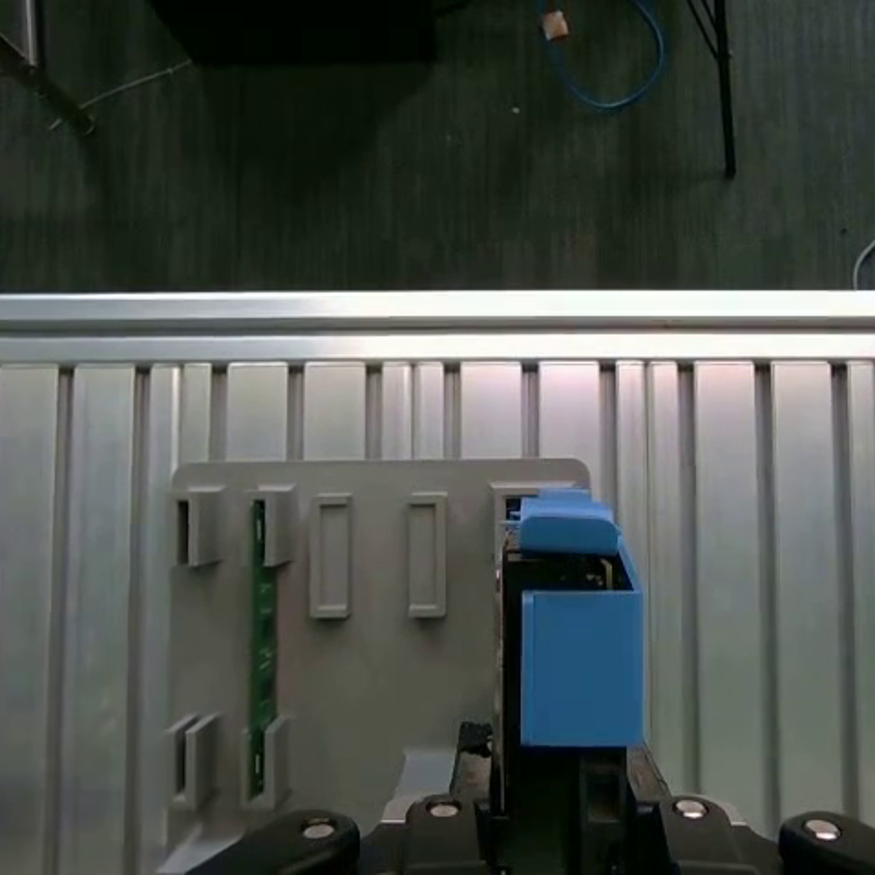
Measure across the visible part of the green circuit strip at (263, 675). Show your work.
Real size ≈ 13.3 cm
Edge pixels: (263, 503), (263, 791)
Size in pixels = 791 − 503 = 288 px
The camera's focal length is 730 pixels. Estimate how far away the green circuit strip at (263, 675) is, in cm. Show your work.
Distance = focal length × real size / size in pixels = 730 × 13.3 / 288 = 33.7 cm
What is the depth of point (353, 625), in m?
0.35
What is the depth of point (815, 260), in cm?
121.9
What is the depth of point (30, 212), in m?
1.21
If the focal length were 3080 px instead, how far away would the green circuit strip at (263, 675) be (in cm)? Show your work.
Distance = focal length × real size / size in pixels = 3080 × 13.3 / 288 = 142.2 cm
